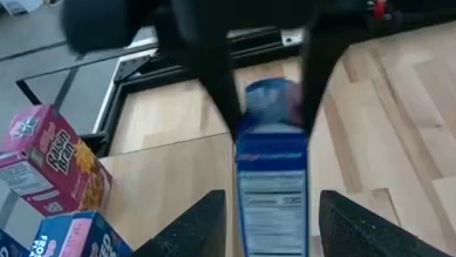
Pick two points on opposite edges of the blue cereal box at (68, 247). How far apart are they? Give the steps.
Real size ≈ 6.5 cm
Edge pixels: (31, 250), (127, 244)
Size in pixels = √((127 - 31)² + (250 - 244)²) = 96 px
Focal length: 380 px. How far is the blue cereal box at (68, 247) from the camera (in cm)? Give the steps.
Depth = focal length × real size / size in pixels = 380 × 6.5 / 96 = 25.7 cm
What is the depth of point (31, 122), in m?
0.35
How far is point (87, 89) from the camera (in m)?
2.38
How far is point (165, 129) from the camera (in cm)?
56.4
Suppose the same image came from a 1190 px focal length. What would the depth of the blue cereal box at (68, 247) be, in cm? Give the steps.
Depth = focal length × real size / size in pixels = 1190 × 6.5 / 96 = 80.6 cm
